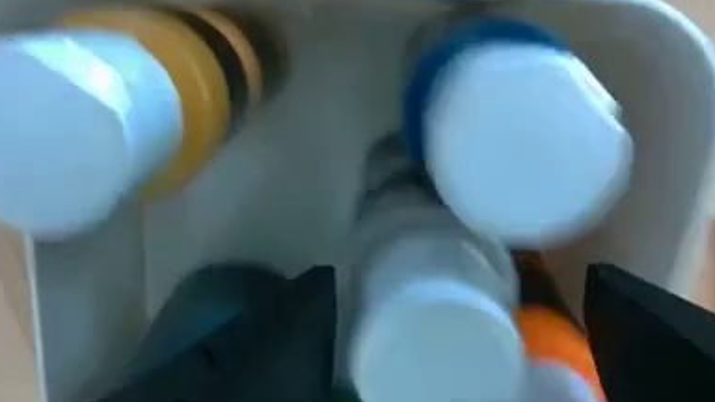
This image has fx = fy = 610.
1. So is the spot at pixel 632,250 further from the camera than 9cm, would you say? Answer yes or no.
yes
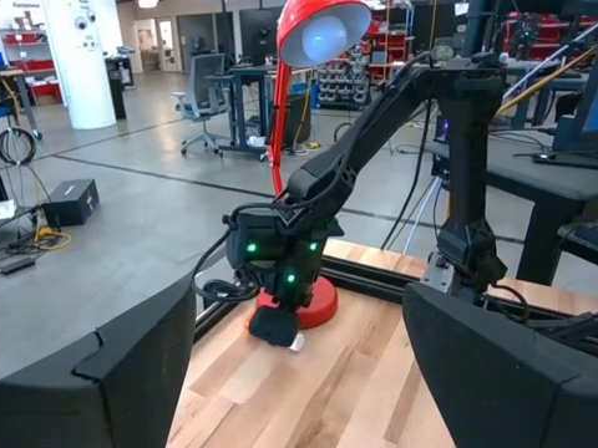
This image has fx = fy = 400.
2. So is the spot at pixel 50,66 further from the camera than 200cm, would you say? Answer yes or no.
yes
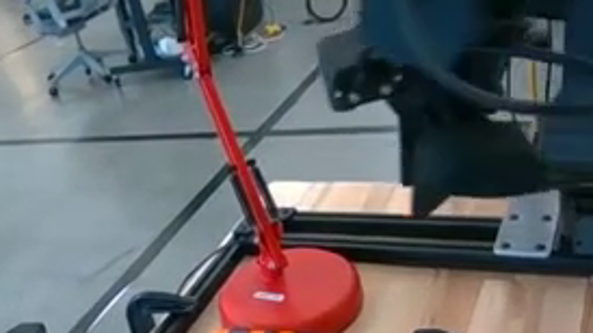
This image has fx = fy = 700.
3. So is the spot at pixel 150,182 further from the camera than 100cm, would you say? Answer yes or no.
yes
